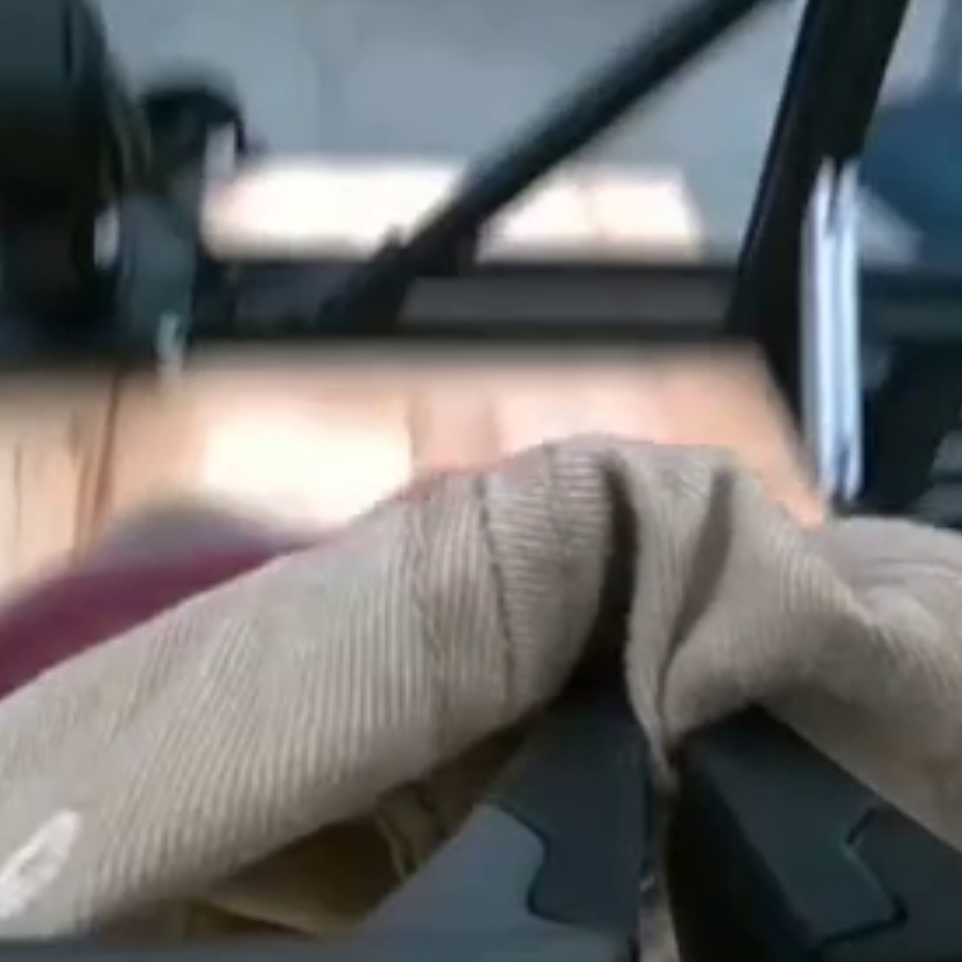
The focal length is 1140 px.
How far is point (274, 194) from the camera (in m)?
0.66
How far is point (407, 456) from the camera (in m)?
0.54
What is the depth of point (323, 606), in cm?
10.4
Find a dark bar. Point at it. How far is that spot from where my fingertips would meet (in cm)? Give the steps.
Where the fingertips would meet: pixel (656, 721), depth ≈ 11.0 cm
Dark bar: pixel (841, 82), depth ≈ 51.7 cm
Forward = object depth − fingertip depth = 51.7 − 11.0 = 40.7 cm
Right of the fingertips ≈ 12.3 cm
Down from the fingertips ≈ -22.2 cm
Straight-line distance = √(forward² + right² + down²) = √(40.7² + 12.3² + (-22.2)²) = 48.0 cm
